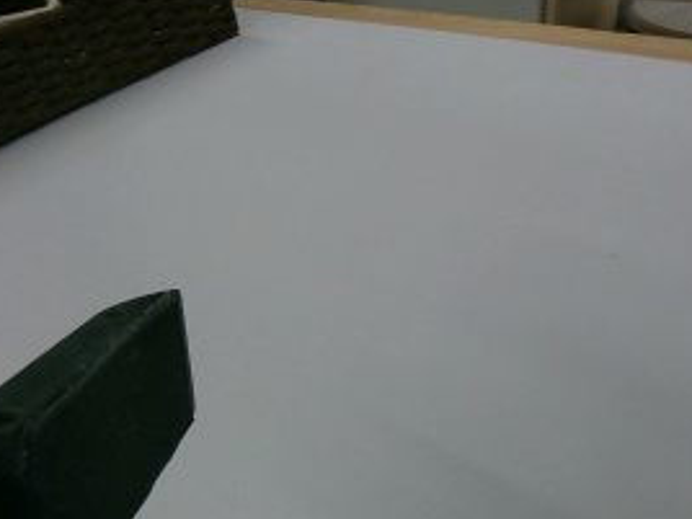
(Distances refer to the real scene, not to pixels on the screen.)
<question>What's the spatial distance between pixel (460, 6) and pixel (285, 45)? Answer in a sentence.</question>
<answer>Measured point to point, pixel (460, 6) and pixel (285, 45) are 1175 mm apart.</answer>
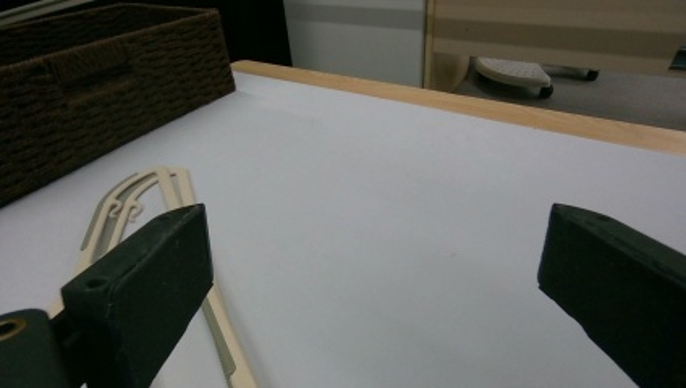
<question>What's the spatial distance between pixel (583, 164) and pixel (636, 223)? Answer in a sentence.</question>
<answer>Measured point to point, pixel (583, 164) and pixel (636, 223) are 83 mm apart.</answer>
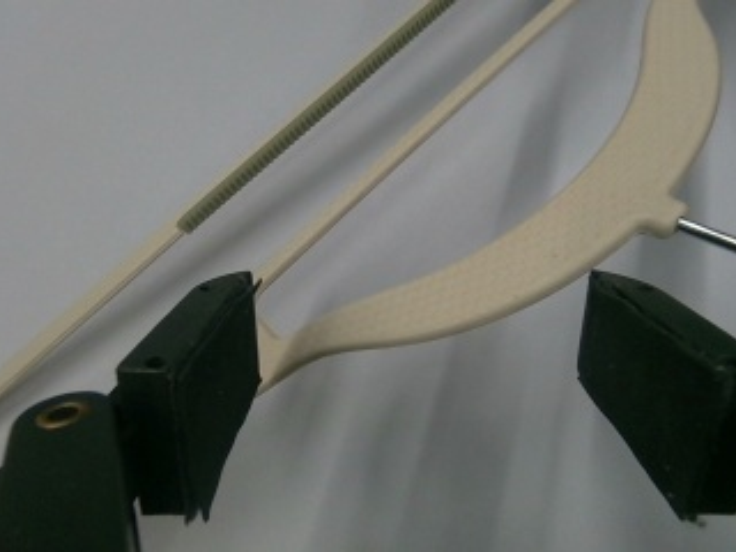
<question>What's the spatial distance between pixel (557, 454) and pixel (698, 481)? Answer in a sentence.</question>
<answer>Measured point to point, pixel (557, 454) and pixel (698, 481) are 57 mm apart.</answer>
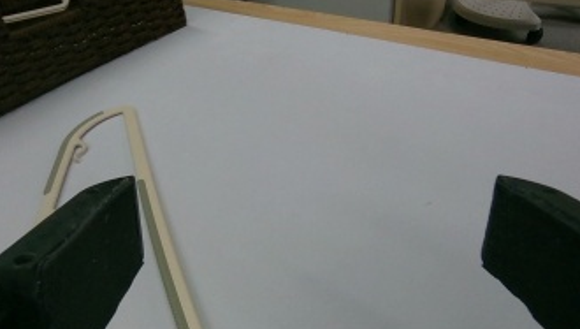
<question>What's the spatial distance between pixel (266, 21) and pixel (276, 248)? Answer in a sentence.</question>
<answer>Measured point to point, pixel (266, 21) and pixel (276, 248) are 390 mm apart.</answer>
